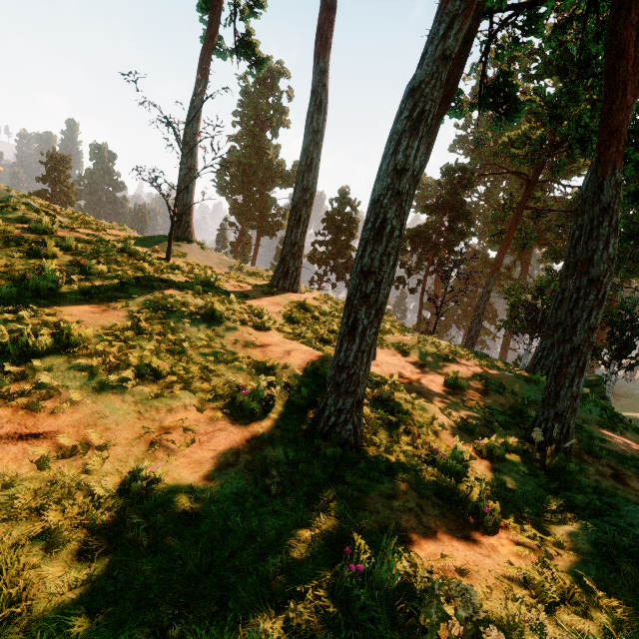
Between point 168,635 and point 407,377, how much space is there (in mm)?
8284

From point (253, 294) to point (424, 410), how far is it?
8.94 m

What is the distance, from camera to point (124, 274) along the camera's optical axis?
890 centimetres

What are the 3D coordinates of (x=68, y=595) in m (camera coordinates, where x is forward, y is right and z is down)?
(2.37, -1.86, 2.05)

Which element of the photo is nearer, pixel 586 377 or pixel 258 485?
pixel 258 485

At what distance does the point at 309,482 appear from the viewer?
4031 mm

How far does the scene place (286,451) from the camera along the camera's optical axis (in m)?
4.59

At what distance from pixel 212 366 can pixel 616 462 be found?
869 cm

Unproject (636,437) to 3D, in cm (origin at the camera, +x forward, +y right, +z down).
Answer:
(1056, 1048, 391)

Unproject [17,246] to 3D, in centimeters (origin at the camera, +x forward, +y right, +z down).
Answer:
(852, -805, -196)

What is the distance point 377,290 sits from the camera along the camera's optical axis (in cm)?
448

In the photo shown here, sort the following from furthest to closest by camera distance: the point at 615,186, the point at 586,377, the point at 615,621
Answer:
1. the point at 586,377
2. the point at 615,186
3. the point at 615,621

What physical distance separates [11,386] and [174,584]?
3868 millimetres

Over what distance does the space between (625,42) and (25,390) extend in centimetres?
1171

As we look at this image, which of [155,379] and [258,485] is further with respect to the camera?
[155,379]

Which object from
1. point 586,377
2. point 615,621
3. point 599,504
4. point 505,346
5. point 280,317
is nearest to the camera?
point 615,621

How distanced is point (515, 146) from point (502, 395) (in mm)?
27492

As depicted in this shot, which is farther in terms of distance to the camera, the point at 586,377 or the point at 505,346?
the point at 505,346

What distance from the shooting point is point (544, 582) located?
2.84 metres

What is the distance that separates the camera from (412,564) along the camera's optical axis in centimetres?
288

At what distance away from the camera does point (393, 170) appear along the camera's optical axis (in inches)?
169

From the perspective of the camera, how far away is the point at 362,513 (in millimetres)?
3721

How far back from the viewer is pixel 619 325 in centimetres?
2614
